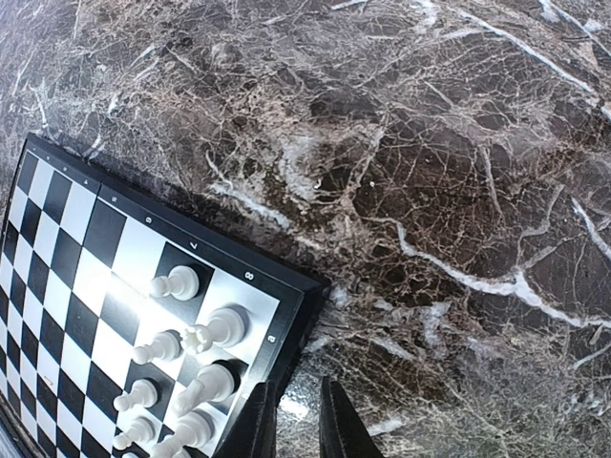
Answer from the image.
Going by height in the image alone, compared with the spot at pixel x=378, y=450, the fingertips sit higher.
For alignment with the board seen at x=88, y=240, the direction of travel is left.
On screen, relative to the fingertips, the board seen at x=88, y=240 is higher.
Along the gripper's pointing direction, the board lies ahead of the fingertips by 88 mm.
